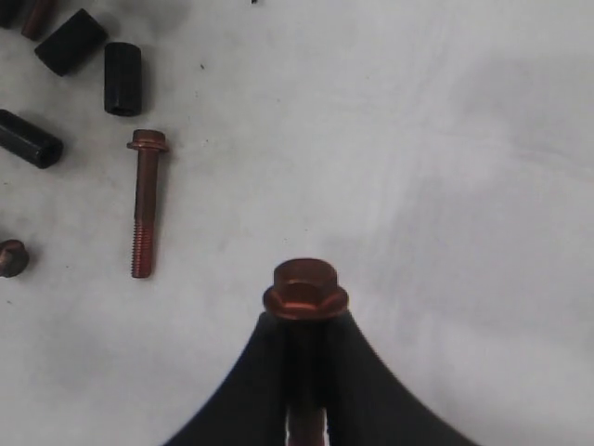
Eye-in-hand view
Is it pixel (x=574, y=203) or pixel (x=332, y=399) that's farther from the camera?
In terms of distance to the camera, between pixel (x=574, y=203) and pixel (x=332, y=399) the larger belongs to pixel (x=574, y=203).

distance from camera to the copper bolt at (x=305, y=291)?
The distance between the lens and the copper bolt at (x=305, y=291) is 9.6 centimetres.

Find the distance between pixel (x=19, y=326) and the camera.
Pixel (x=19, y=326) sits 23.7 centimetres from the camera.

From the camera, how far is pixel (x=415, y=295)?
The range from the camera to pixel (x=415, y=295) is 23.0 centimetres.

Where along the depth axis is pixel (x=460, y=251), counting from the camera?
Pixel (x=460, y=251) is at a depth of 23.1 centimetres.

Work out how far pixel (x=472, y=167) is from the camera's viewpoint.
In this image, the depth of pixel (x=472, y=167) is roughly 23.5 centimetres.

